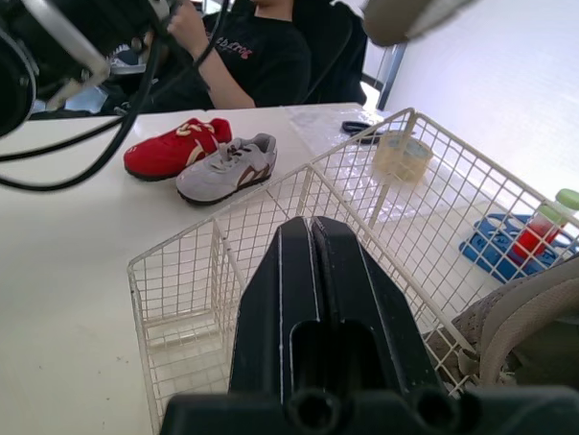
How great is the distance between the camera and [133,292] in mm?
256

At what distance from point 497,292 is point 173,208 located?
0.416 m

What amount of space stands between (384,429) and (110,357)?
13.44 inches

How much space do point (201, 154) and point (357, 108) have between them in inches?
17.92

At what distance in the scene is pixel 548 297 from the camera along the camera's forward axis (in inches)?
5.21

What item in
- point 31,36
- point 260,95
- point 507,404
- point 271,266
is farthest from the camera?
point 260,95

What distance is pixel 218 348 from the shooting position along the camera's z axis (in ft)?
1.160

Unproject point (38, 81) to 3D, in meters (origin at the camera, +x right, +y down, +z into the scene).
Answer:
(-0.138, -0.075, 0.202)

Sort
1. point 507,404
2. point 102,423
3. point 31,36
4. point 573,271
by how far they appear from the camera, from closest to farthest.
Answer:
point 507,404 < point 573,271 < point 31,36 < point 102,423

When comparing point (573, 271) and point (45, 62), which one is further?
point (45, 62)

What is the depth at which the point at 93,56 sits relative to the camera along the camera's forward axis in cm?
20.5

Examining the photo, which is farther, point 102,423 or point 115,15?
point 102,423

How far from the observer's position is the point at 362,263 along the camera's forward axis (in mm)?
75

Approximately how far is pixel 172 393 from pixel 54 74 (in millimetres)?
255

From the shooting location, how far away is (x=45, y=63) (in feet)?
0.648

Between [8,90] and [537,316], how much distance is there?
0.255 metres

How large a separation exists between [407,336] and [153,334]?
33.7 centimetres

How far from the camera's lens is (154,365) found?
1.085 ft

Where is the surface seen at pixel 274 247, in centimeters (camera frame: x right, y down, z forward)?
(-0.3, 0.6, 7.8)

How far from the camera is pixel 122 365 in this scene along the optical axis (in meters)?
0.325

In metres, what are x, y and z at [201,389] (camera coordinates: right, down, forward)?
(-0.076, 0.148, 0.320)

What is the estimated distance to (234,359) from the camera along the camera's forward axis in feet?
0.206
